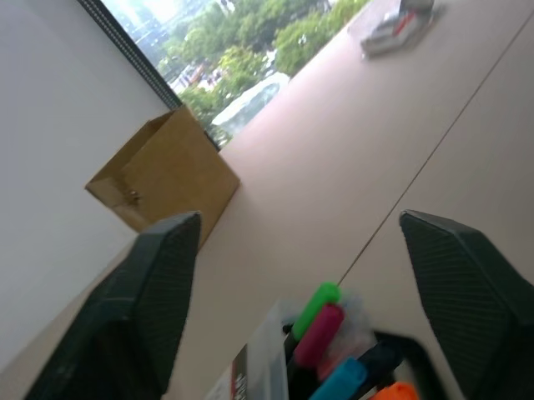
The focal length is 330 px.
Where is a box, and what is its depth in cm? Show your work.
Pixel: (168, 172)
Edges: (131, 227), (211, 143)
Size in pixels = √((211 − 131)² + (227 − 143)²) = 116 px
Physical size ≈ 15.2 cm
Distance = focal length × physical size ÷ size in pixels = 330 × 15.2 ÷ 116 = 43.2 cm
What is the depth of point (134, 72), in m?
0.718
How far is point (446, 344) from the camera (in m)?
0.077
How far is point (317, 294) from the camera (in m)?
0.165
